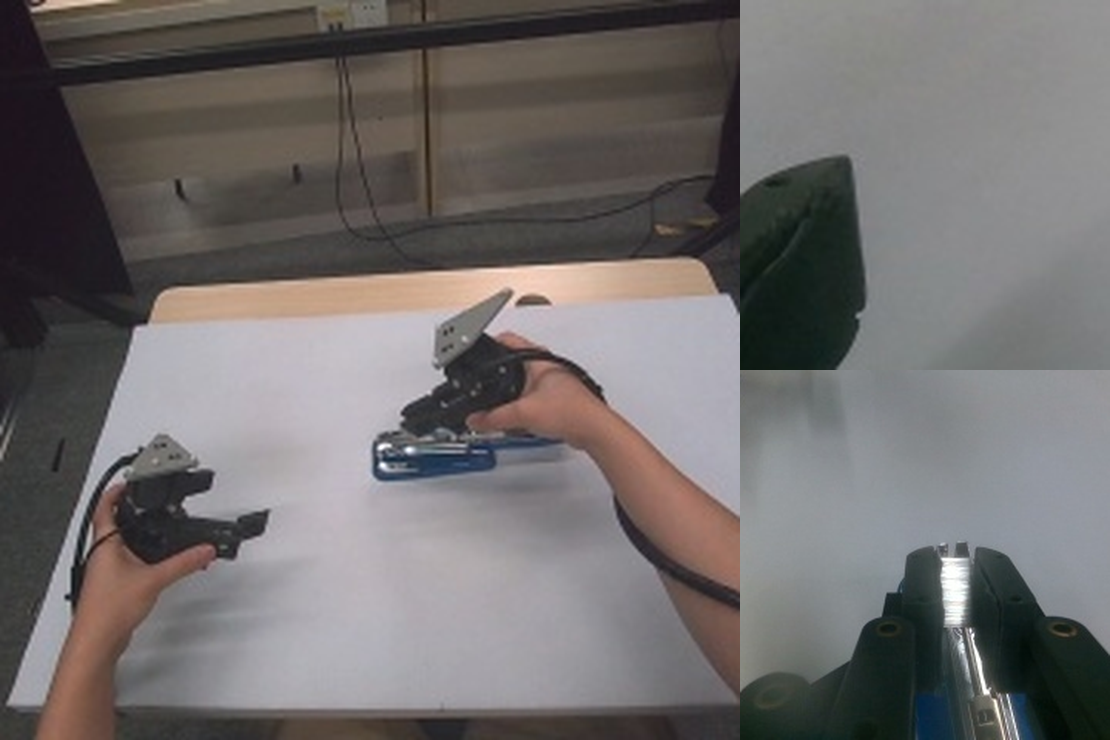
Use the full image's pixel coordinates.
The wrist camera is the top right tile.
How far is the surface at (x=886, y=358) from the surface at (x=957, y=278)? Give it in centimetres. Return JSON.
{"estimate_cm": 2.1}

How far is the surface at (x=828, y=146) from the surface at (x=828, y=17)? Give it in centimetres. Return JSON.
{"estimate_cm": 4.0}

How far is the surface at (x=969, y=85) from the surface at (x=944, y=246)? Give it in centimetres. Return JSON.
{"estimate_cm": 4.4}

From the camera, how far is the surface at (x=825, y=349)? Give it in centimetres. Return JSON.
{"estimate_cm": 8.8}

What's the range from the camera to the surface at (x=828, y=17)? Give it in centimetres. Return JSON.
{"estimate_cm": 18.9}

Guess how far the surface at (x=828, y=146) is from the lens. Give it in centimetres. Return JSON.
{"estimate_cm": 17.0}

How far from the camera would you say the surface at (x=957, y=278) is? Give it in centimetres. Return JSON.
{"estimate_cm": 15.1}

Need to know the nearer one: the surface at (x=886, y=358) or the surface at (x=969, y=85). Return JSON.
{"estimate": "surface at (x=886, y=358)"}

